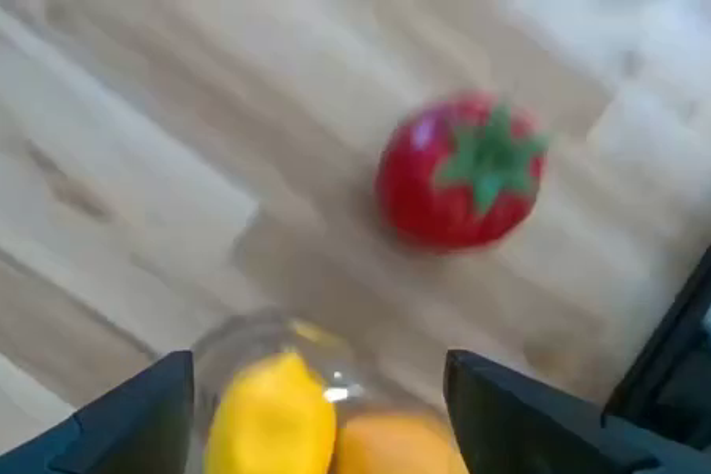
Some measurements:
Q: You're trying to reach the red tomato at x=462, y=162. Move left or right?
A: The answer is right.
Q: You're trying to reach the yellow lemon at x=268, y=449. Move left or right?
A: The answer is left.
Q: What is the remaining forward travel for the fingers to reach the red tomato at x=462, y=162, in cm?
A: 10.9 cm ahead.
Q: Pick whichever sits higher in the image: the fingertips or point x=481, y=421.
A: In the image, the fingertips appear higher than point x=481, y=421.
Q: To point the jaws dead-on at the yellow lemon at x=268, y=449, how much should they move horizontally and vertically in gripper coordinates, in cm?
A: Shift 1.5 cm left and 7.3 cm down.
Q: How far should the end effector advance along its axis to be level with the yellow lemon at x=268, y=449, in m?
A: Approximately 0.067 m.
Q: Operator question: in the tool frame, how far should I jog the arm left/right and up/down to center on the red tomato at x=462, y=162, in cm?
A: You'd move 6.1 cm right and 3.0 cm up.
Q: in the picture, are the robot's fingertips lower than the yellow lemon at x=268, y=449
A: No.
